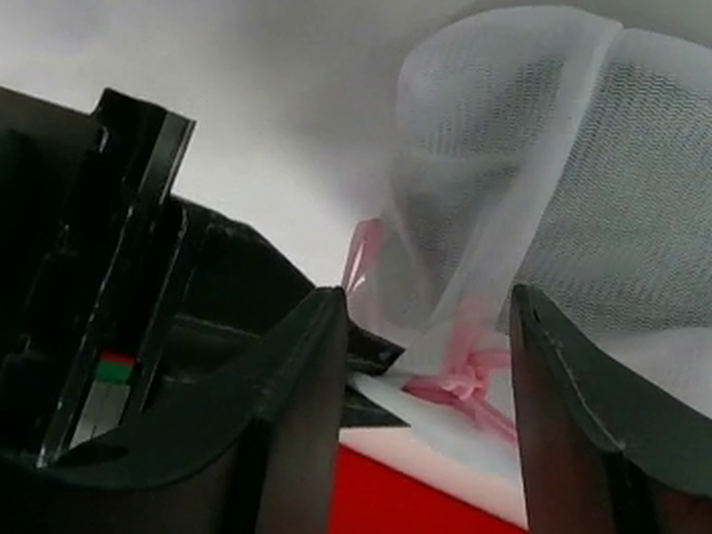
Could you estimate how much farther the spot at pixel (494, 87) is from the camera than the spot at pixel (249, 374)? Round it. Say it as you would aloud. Ten centimetres
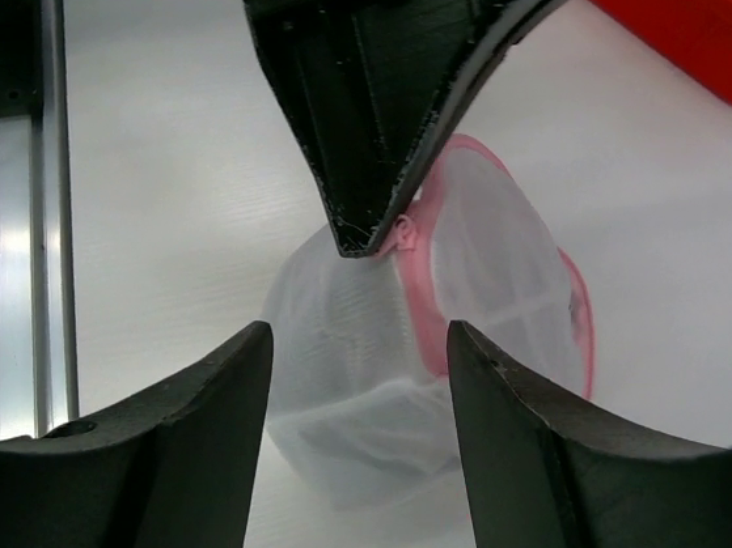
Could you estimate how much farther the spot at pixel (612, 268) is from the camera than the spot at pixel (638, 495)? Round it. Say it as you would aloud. Thirty centimetres
